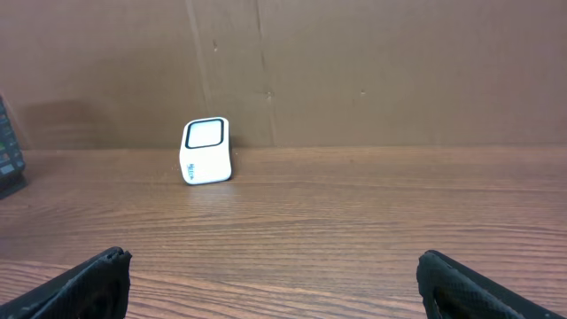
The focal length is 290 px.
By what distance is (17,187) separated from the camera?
0.588 meters

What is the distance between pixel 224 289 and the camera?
1.028ft

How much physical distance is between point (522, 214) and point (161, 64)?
2.279ft

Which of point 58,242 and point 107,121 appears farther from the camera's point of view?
point 107,121

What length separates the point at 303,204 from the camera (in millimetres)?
443

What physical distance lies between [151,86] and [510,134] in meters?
0.761

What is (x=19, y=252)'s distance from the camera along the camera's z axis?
0.406 m

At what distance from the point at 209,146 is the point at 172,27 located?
27.7cm

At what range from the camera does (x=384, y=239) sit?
356mm

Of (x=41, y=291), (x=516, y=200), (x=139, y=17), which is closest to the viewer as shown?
(x=41, y=291)

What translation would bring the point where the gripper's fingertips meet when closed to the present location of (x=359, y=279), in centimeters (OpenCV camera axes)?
(8.4, 9.5, 21.2)

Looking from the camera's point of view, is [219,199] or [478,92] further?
[478,92]

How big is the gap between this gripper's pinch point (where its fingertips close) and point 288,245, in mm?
281

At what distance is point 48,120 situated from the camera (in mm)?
781

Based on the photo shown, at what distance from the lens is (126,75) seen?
2.181 feet

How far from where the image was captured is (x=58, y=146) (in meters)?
0.812

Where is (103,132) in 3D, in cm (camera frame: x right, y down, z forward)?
(-47.0, -6.9, 75.4)

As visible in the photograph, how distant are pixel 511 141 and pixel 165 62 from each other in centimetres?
72.9

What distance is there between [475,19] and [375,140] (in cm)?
26.8

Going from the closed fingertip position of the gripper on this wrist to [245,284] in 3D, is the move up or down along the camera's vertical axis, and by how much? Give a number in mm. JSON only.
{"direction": "down", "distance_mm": 104}

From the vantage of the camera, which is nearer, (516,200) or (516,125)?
(516,200)

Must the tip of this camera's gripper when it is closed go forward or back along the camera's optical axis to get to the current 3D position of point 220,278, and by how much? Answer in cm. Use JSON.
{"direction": "forward", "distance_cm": 23.2}

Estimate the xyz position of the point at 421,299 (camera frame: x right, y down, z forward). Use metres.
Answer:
(0.137, 0.138, 0.278)

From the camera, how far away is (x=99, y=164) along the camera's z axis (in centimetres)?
67.4

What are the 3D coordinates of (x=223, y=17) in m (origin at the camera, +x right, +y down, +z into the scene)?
(-0.112, -0.278, 0.562)

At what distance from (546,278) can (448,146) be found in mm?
329

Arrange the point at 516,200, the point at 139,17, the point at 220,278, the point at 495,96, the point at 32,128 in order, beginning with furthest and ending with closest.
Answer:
the point at 32,128, the point at 139,17, the point at 495,96, the point at 516,200, the point at 220,278
